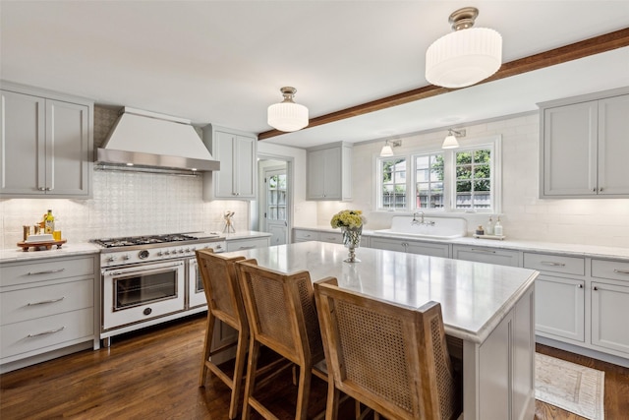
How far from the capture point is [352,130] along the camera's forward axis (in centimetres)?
429

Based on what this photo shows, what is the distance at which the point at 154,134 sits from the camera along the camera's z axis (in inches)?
133

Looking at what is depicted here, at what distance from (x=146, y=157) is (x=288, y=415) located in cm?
277

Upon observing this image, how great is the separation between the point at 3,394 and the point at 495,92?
470 centimetres

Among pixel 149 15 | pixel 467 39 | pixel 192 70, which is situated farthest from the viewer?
pixel 192 70

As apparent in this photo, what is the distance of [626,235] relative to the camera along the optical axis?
9.50 feet

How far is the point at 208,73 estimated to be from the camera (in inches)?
96.8

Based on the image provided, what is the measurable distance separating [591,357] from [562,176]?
1.68 m

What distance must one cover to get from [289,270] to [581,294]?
264 cm

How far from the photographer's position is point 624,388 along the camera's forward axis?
221cm

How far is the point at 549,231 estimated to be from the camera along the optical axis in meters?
3.34

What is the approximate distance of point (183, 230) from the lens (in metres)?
4.02

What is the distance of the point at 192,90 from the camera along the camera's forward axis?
282cm

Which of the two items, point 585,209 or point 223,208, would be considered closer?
point 585,209

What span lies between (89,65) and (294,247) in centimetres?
223

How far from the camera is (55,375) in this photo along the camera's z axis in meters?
2.37

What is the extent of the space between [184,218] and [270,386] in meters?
2.62

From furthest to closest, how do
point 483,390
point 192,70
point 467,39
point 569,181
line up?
point 569,181 > point 192,70 > point 467,39 > point 483,390

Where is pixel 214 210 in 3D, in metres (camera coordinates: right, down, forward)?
(-1.47, 0.00, 4.37)

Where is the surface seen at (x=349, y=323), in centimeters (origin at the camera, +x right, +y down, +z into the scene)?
(14, 46, 121)

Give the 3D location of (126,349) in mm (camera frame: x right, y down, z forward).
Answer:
(-1763, 1307, 2779)
